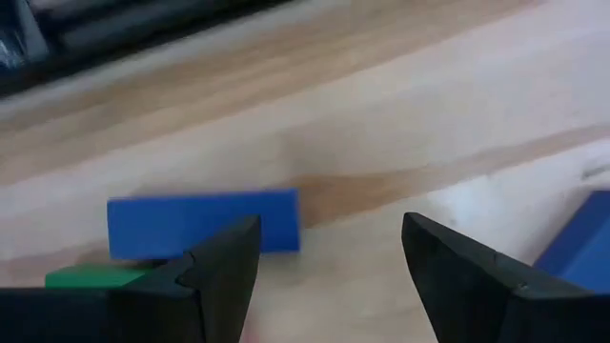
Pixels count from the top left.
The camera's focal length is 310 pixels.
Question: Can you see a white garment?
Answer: nope

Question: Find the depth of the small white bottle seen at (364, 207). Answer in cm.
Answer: no small white bottle in view

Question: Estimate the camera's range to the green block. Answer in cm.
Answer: 12.8 cm

